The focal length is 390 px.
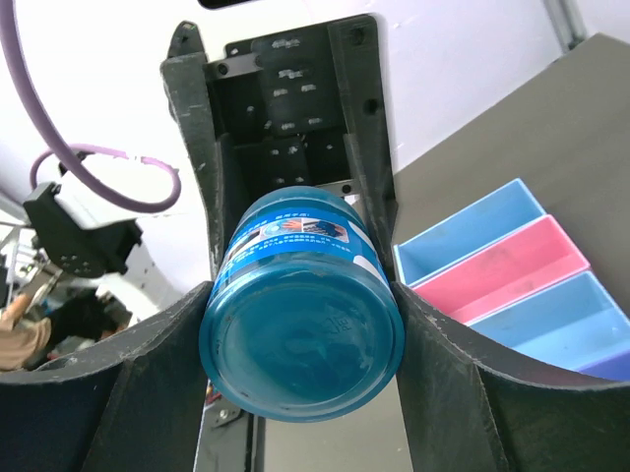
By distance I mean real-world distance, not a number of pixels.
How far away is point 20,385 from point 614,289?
463mm

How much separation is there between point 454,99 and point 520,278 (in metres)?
0.414

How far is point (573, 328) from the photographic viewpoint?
0.372 metres

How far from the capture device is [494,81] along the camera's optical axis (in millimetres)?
696

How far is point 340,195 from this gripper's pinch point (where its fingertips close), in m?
0.095

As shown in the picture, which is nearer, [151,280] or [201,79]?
[201,79]

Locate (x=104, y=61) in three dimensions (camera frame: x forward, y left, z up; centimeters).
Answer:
(63.8, 35.1, 29.8)

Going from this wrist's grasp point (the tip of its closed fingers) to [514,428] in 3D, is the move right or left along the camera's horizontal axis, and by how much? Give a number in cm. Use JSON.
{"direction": "right", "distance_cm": 3.4}

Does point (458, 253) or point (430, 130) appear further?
point (430, 130)

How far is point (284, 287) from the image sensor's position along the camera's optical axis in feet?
0.357

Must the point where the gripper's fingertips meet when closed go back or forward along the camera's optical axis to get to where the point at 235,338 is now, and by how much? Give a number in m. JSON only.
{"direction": "back", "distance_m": 0.034}

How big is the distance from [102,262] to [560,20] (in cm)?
77.1

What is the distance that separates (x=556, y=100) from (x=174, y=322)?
65.2 cm

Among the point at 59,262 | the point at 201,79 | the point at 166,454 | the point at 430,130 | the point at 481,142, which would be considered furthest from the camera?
the point at 430,130

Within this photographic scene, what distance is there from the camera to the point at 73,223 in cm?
38.5

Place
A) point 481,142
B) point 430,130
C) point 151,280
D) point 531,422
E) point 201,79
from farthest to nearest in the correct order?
point 430,130, point 481,142, point 151,280, point 201,79, point 531,422

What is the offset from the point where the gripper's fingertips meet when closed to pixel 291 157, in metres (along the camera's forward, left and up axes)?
(0.066, 0.009, 0.066)

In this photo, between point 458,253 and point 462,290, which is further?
point 458,253

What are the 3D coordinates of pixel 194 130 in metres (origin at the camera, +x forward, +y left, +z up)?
(0.185, 0.058, 0.053)

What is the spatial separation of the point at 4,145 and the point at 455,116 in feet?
2.804

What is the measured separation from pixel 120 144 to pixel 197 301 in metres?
0.726

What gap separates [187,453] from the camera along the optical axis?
0.341ft

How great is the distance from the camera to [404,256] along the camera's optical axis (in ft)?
1.650

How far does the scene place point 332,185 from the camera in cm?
22.9

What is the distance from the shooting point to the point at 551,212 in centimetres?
46.4

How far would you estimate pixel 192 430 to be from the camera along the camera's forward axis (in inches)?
4.25

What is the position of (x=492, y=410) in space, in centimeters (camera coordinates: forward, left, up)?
(6.4, -3.0, -2.9)
